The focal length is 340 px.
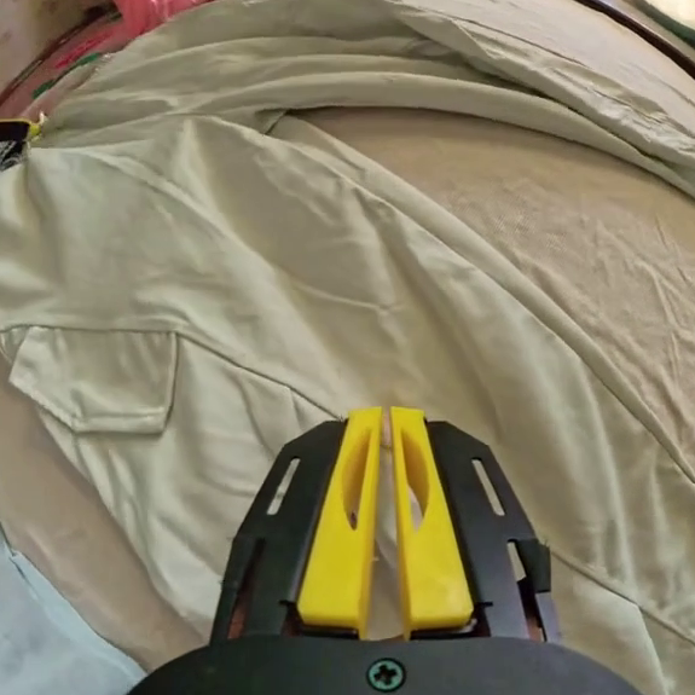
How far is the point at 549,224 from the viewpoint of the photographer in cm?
21.5

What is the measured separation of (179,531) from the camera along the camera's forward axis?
15.7cm

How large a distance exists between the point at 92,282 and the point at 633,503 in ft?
1.306

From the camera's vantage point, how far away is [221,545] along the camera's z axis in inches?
6.12

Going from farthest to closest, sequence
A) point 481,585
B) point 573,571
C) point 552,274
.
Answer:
point 552,274 → point 573,571 → point 481,585

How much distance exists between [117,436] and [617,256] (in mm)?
367

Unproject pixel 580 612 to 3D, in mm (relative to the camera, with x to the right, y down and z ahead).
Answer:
(141, 154, 130)

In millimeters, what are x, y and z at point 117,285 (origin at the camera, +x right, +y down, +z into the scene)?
(-156, -48, 205)

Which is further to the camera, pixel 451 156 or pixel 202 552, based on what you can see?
pixel 451 156

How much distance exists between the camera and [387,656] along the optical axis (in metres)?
0.038

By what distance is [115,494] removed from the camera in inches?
6.54

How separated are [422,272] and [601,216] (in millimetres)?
171

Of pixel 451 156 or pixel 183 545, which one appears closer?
pixel 183 545

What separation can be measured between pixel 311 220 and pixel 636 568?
0.312 m

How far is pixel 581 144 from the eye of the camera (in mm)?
244

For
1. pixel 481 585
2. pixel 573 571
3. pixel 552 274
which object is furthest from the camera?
pixel 552 274

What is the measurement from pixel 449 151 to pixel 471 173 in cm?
2.7

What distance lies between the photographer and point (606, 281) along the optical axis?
200 mm

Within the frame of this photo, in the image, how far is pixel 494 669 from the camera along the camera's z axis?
3.3cm

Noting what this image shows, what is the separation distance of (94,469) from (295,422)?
136mm

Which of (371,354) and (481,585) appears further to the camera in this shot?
(371,354)

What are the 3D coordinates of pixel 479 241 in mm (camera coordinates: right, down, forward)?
(83, -72, 207)

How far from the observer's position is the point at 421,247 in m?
0.199
